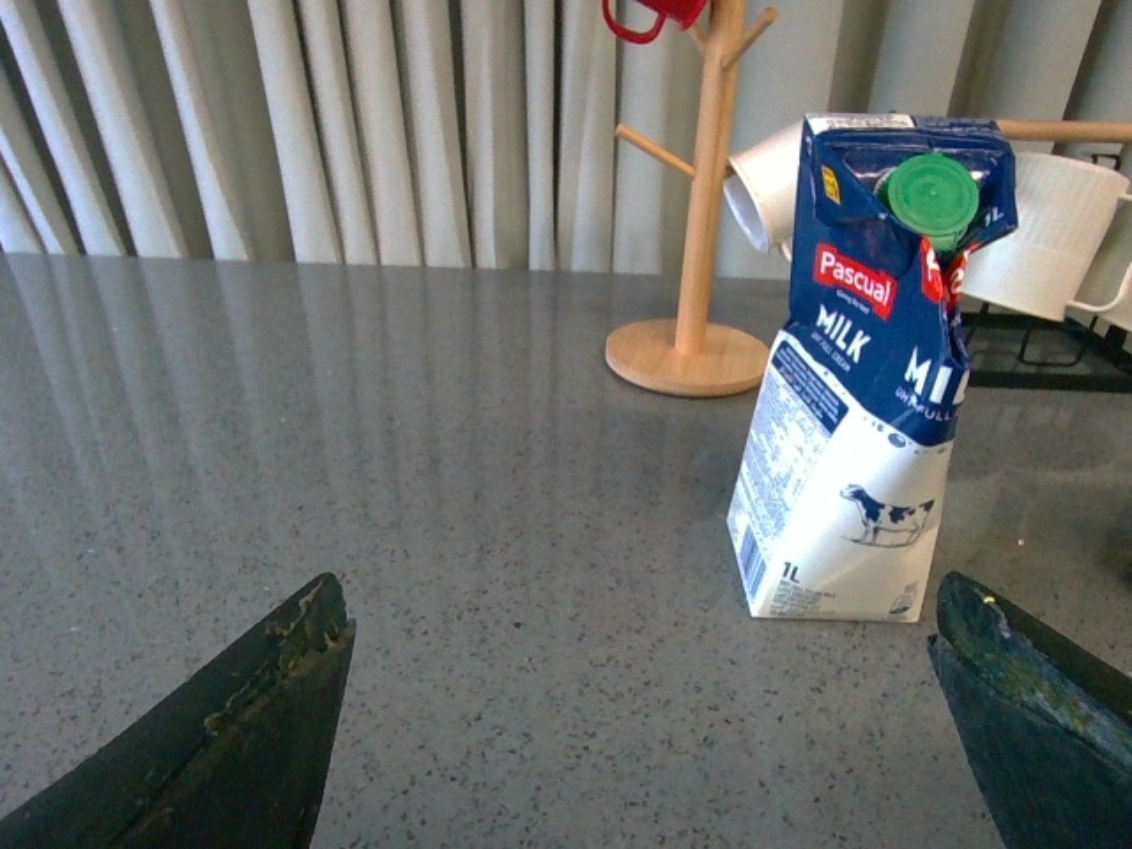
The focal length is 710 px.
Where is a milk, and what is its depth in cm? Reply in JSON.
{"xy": [865, 372], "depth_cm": 25.2}
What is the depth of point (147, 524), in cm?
34.6
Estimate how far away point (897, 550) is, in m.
0.27
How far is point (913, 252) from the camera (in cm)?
22.3
